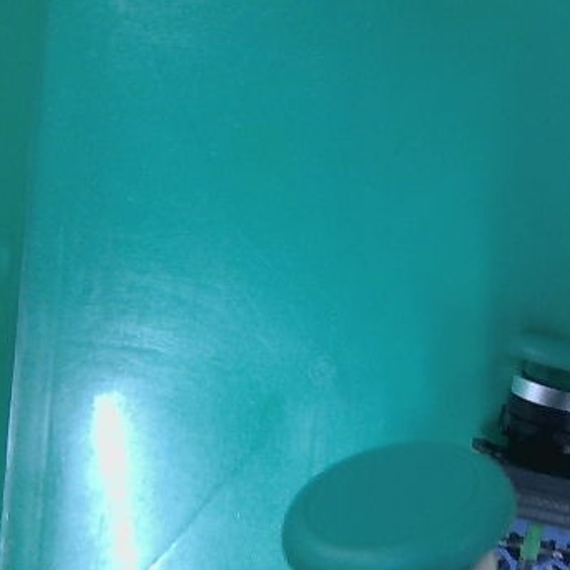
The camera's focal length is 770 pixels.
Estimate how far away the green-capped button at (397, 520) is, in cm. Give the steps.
Real size: about 3.9 cm
Endpoints: (284, 551), (512, 489)
Apparent size = sqrt((512 - 284)^2 + (551 - 489)^2) = 236 px
Distance from the camera = focal length * real size / apparent size = 770 * 3.9 / 236 = 12.7 cm
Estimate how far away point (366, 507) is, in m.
0.128
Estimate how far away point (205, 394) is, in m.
0.259
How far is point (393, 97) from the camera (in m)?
0.249
